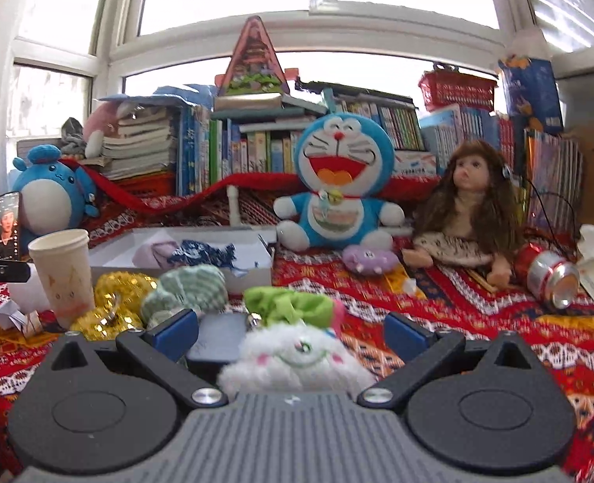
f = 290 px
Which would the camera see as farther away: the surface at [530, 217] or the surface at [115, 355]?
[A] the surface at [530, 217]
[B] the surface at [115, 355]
A
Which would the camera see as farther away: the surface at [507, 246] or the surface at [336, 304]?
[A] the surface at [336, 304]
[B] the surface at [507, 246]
B
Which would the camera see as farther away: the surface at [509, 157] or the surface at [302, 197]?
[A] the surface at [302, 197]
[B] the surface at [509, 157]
B
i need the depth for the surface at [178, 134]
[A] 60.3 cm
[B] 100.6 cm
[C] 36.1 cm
A
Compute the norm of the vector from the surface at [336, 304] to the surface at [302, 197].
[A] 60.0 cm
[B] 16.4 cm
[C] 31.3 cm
C
